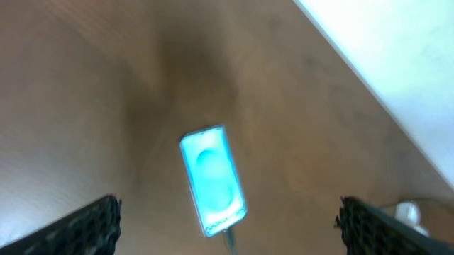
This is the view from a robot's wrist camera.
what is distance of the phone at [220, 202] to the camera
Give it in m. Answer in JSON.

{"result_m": 0.336}

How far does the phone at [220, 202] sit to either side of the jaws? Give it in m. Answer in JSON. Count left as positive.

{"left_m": 0.012}

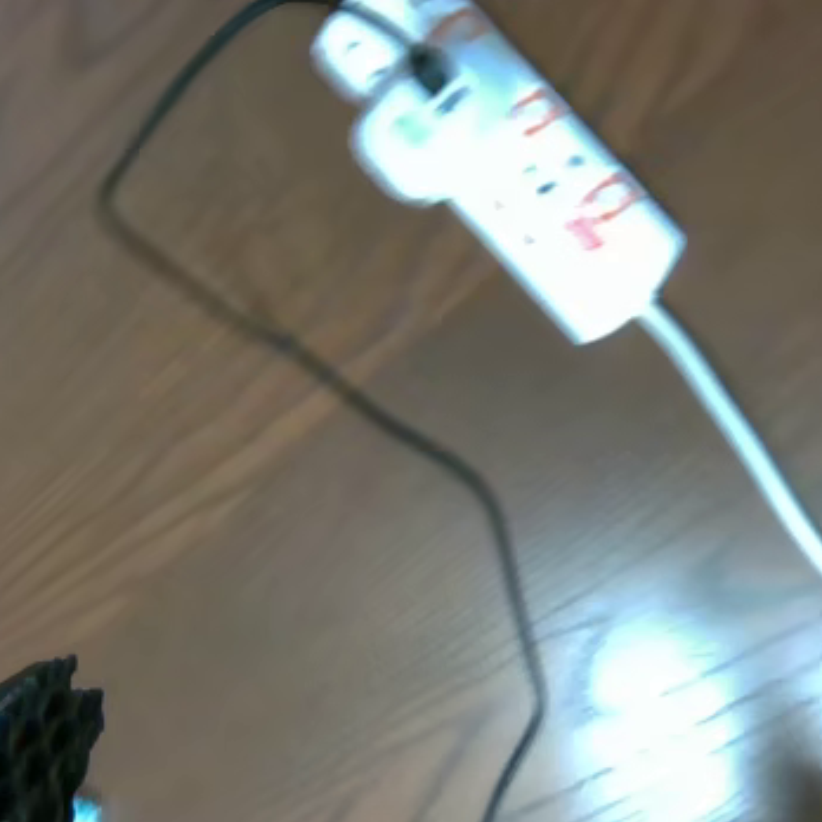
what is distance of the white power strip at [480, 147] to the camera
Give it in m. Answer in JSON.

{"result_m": 0.351}

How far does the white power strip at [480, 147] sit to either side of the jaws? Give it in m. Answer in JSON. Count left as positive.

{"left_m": -0.019}

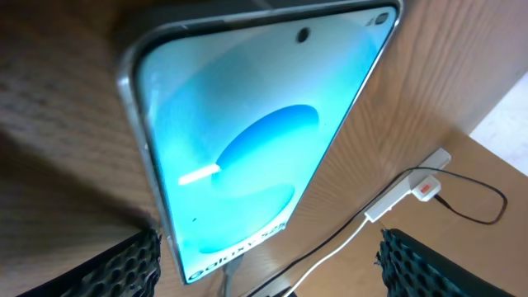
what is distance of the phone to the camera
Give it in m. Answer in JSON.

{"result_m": 0.057}

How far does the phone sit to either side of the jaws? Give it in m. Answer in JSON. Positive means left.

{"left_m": 0.004}

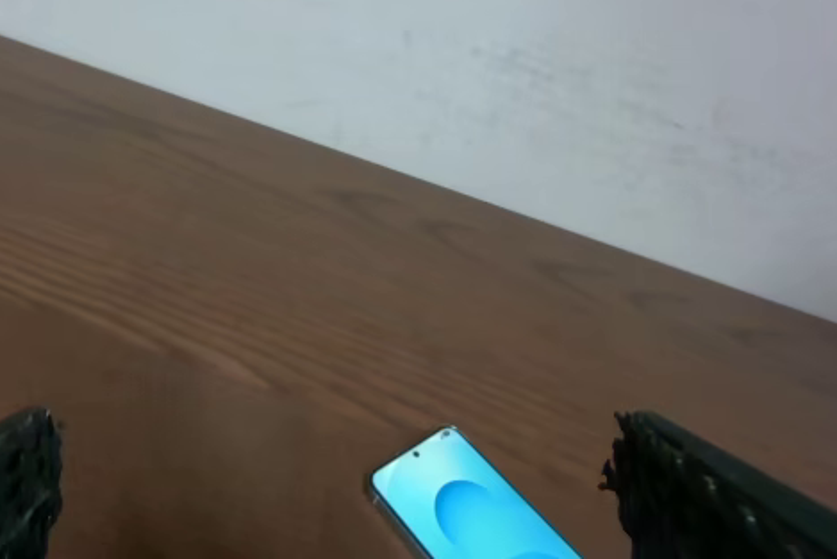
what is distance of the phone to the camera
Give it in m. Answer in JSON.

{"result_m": 0.279}

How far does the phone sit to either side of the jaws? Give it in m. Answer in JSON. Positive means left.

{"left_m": -0.063}

